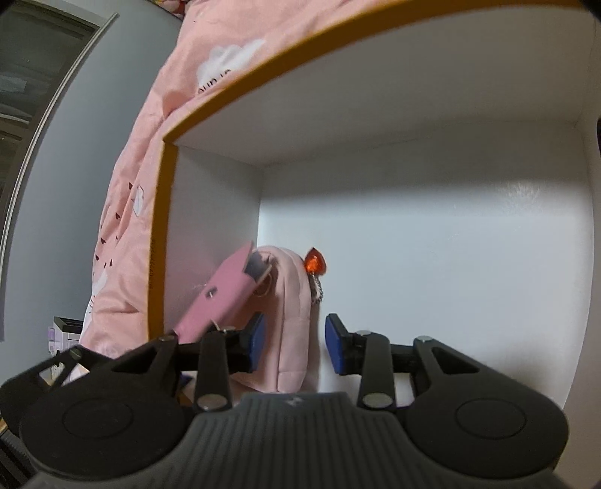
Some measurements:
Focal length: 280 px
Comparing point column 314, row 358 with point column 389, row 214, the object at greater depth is point column 314, row 358.
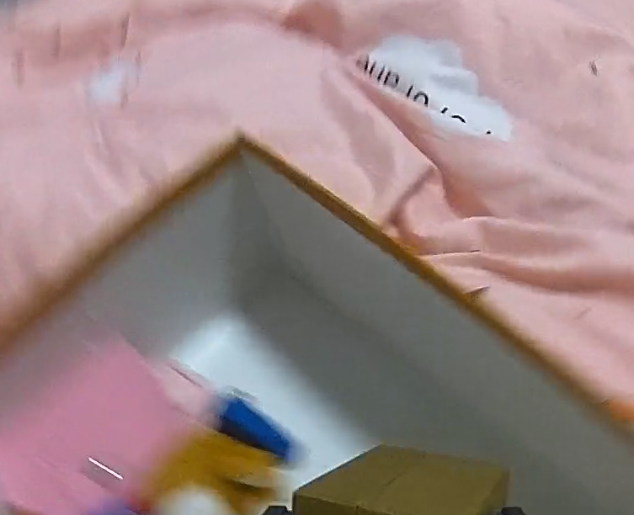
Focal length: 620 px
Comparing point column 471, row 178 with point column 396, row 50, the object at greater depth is point column 396, row 50.
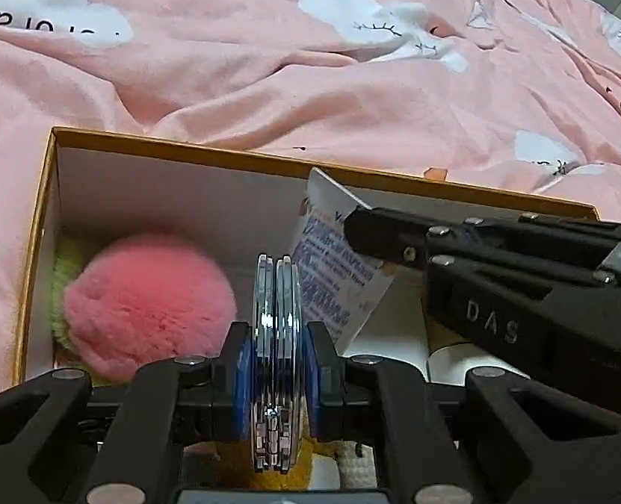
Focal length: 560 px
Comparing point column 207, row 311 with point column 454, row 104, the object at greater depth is point column 454, row 104.
